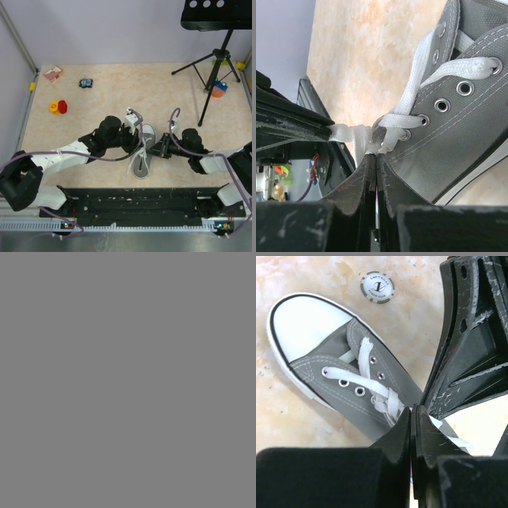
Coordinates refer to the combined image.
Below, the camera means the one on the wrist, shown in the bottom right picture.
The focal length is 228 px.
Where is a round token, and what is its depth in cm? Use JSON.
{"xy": [377, 286], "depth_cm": 26.6}
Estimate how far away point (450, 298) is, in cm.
16.6
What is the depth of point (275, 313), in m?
0.19
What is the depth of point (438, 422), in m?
0.19
